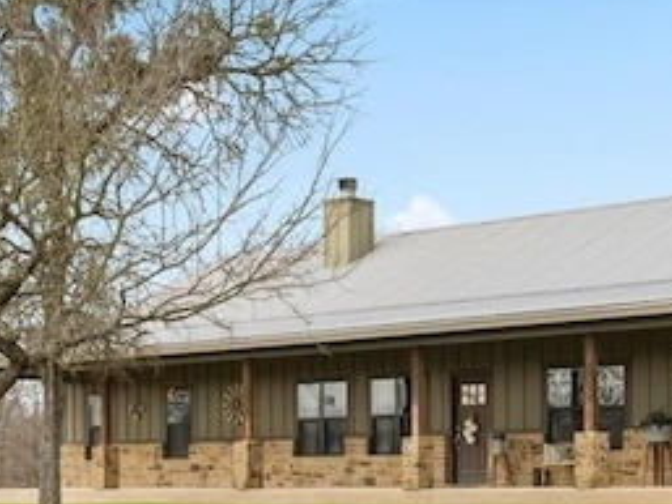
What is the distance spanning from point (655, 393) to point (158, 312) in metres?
10.6

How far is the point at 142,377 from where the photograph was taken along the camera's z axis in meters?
37.9

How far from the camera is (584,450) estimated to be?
2771cm

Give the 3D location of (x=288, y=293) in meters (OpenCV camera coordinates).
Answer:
(-0.90, 0.81, 35.64)

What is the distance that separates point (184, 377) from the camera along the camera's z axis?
122 feet

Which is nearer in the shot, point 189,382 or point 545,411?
point 545,411

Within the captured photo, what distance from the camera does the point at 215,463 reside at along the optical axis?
119 feet

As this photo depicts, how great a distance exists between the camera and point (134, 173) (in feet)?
68.0

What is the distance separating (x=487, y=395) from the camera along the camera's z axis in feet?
102

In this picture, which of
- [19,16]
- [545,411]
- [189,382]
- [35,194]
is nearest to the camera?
[35,194]

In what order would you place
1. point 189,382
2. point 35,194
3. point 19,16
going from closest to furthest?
point 35,194 → point 19,16 → point 189,382

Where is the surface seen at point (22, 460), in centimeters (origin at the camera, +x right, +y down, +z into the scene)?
(-973, 653, 5807)

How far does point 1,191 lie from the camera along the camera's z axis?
19329 millimetres

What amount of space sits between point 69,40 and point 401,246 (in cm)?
1519

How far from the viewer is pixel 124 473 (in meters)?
38.2

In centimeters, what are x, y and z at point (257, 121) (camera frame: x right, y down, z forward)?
(-108, -181, 2560)

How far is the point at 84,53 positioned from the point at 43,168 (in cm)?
346

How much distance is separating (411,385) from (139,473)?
338 inches

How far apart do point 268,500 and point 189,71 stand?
37.3ft

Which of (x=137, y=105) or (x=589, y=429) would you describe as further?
(x=589, y=429)

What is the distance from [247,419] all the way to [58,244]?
1529cm

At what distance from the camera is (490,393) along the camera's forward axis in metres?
31.2

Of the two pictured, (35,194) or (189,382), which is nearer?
(35,194)
